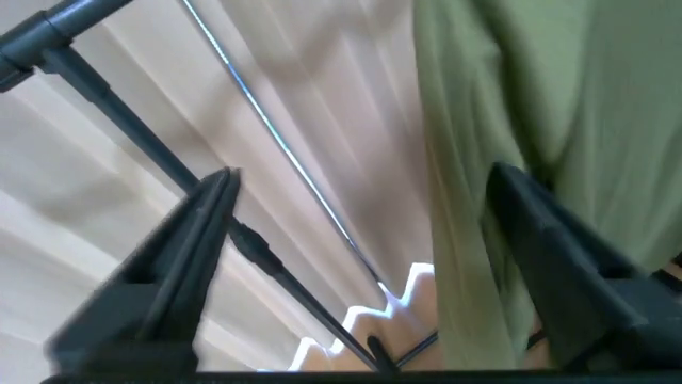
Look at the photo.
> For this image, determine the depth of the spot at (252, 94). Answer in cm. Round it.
56 cm
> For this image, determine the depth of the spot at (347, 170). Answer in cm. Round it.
75 cm
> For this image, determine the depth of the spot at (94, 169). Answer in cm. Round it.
53 cm
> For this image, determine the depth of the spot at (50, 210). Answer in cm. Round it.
54 cm
